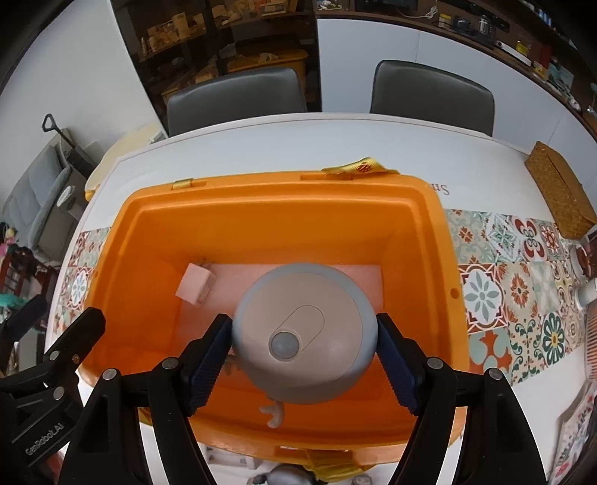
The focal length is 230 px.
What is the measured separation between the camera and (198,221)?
207mm

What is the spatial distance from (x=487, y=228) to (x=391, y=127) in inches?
11.93

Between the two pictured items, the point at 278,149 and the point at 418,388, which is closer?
the point at 418,388

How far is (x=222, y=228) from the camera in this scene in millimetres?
215

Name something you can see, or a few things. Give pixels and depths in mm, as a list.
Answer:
- table [261,146]: 424 mm
- charger block [194,285]: 257 mm
- round grey sensor light [304,332]: 92 mm
- open orange bin [261,220]: 202 mm

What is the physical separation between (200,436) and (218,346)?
70mm

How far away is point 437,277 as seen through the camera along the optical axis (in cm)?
13.1

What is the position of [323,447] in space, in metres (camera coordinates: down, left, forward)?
(0.097, -0.011, 0.087)

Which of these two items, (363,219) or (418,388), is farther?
(363,219)

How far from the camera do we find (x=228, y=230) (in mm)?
218

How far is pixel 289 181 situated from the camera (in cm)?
16.9

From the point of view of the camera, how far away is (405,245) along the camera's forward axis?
0.180 metres

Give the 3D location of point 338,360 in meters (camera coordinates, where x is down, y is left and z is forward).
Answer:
(0.043, -0.015, 0.088)

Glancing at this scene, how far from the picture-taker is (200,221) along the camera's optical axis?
0.677 ft

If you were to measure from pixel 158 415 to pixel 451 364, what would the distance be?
0.138 m

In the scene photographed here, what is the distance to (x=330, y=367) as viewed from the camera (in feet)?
0.285

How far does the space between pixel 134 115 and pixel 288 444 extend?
187.3cm

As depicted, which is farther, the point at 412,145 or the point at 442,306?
the point at 412,145
